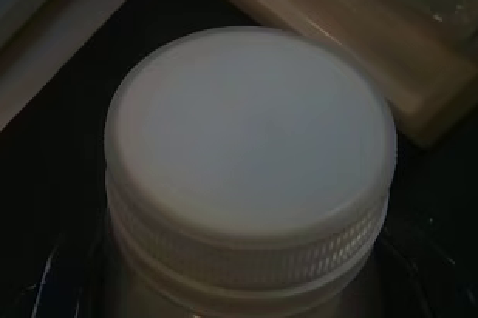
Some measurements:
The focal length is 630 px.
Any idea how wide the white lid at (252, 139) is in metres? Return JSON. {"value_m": 0.034}
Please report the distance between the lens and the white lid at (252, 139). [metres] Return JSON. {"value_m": 0.074}
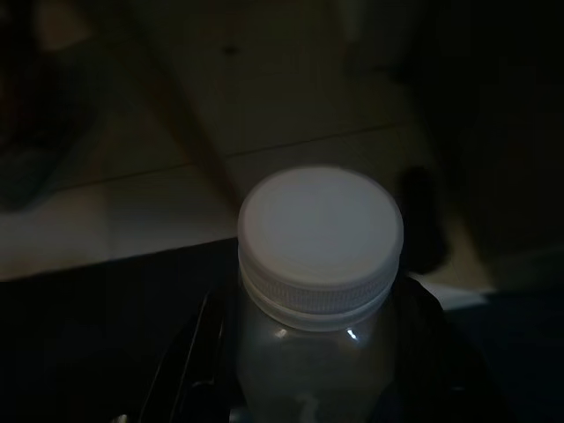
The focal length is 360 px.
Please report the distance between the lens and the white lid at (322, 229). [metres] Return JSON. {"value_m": 0.076}
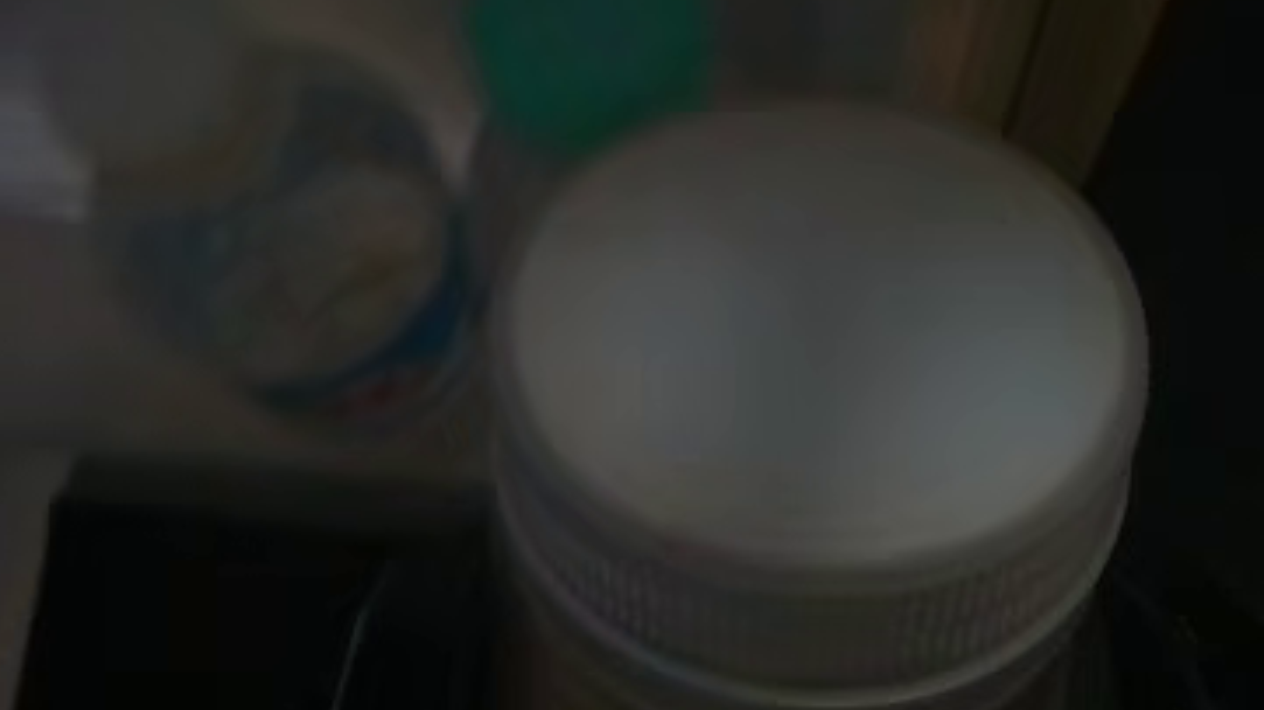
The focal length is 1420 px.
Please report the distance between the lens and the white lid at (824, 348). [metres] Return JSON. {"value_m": 0.072}
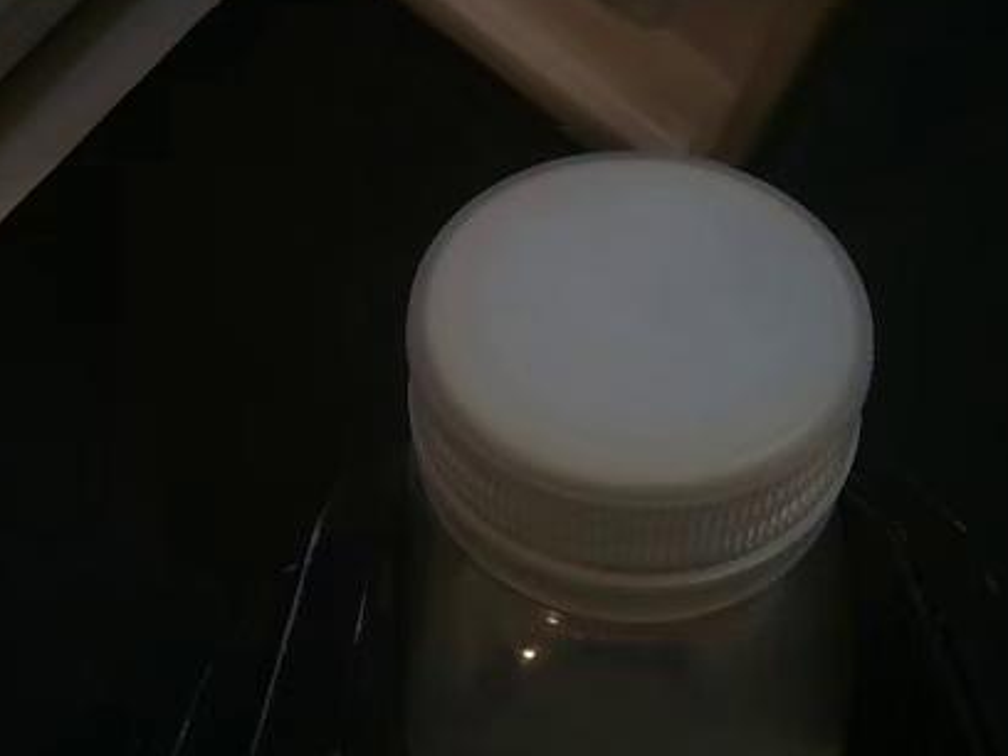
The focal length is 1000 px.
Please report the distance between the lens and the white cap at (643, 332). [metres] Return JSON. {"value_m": 0.075}
